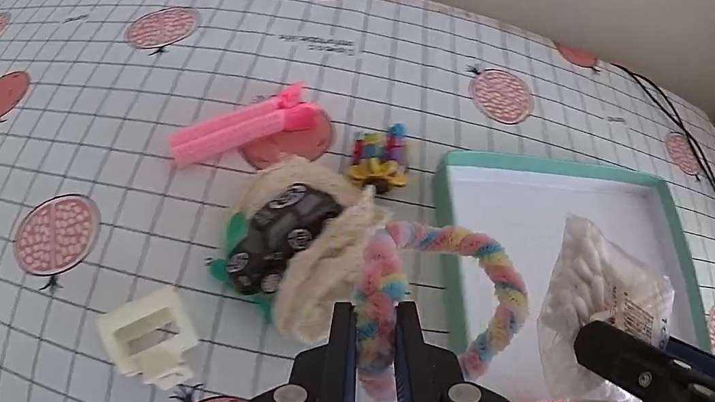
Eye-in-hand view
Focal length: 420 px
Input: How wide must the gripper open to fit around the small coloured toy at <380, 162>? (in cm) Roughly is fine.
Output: 4 cm.
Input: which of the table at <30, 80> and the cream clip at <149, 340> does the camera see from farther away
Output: The table.
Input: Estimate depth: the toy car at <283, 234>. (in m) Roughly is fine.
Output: 0.21 m.
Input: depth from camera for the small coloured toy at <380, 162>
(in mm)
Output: 280 mm.
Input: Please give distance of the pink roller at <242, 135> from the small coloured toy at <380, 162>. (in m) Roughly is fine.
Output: 0.10 m.
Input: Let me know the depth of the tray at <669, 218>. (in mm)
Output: 307 mm.
